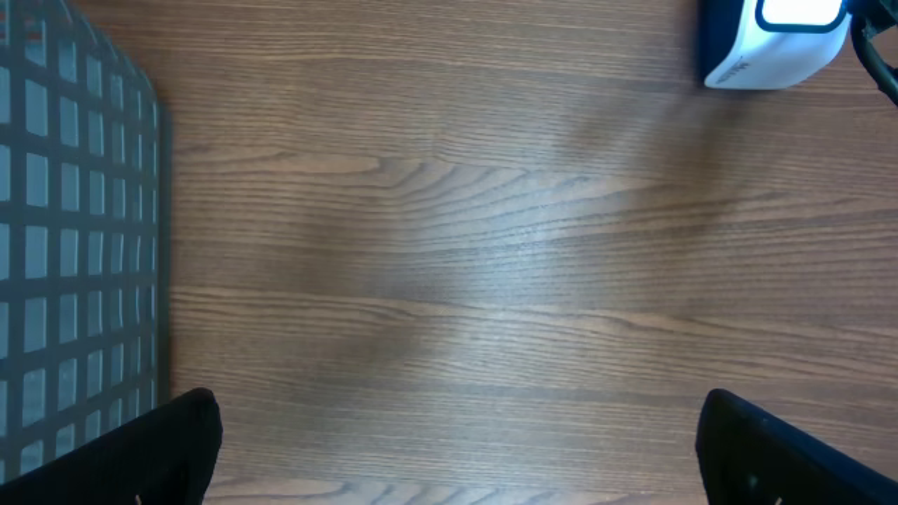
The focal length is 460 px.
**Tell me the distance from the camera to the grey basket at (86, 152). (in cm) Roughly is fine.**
26

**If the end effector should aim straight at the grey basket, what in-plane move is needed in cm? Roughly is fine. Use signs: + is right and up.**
-21, +1

